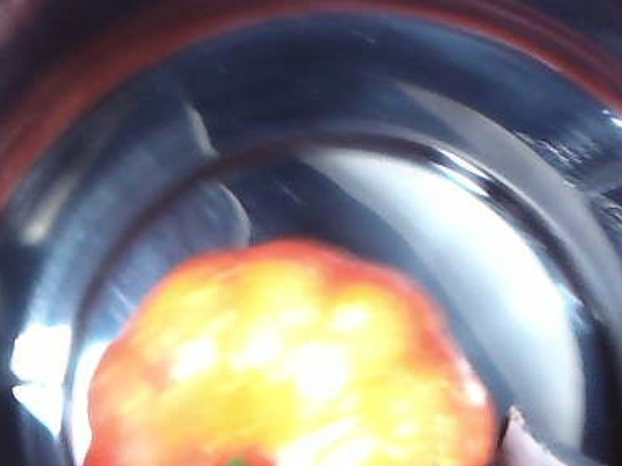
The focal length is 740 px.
* **the orange-red pumpkin near (288, 443) depth:** 111 mm.
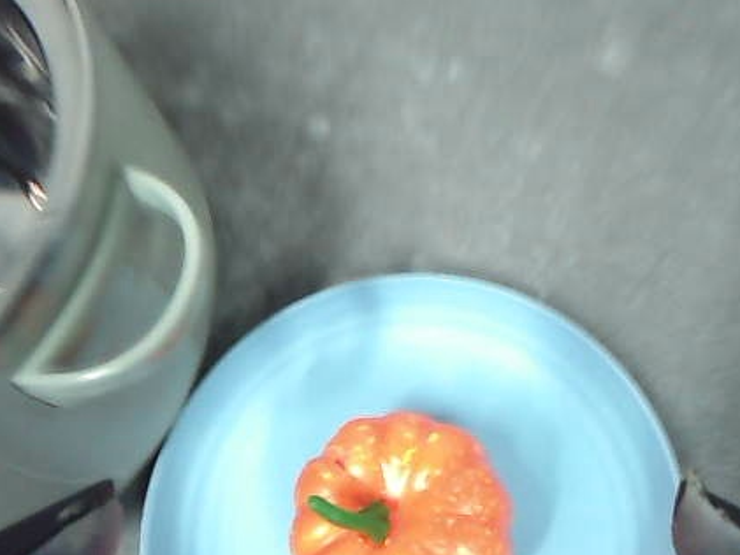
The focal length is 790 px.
* **the light-blue round plate near (563, 387) depth:** 323 mm.
